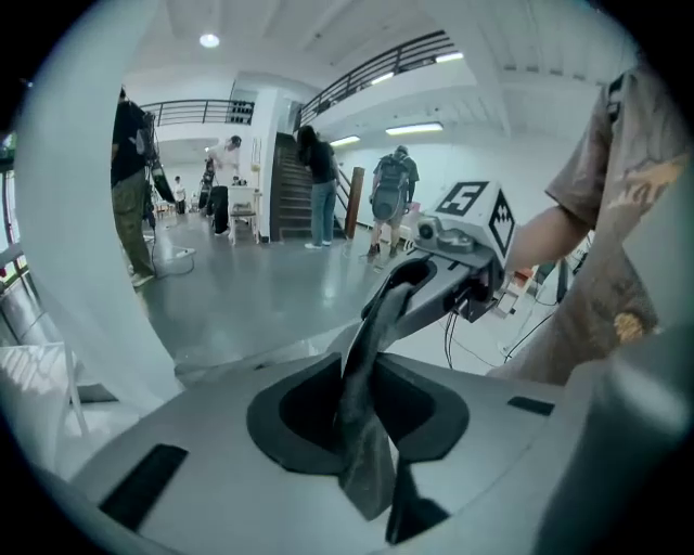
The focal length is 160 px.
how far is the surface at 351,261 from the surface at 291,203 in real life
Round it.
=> 1.8 m
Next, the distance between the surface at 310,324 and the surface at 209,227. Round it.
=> 3.1 m
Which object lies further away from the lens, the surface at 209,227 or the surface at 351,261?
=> The surface at 209,227
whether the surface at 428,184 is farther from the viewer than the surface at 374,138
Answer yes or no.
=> No
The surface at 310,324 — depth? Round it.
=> 1.0 m
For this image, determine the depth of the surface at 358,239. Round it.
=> 3.1 m
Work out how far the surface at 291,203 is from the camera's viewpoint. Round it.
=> 2.8 m
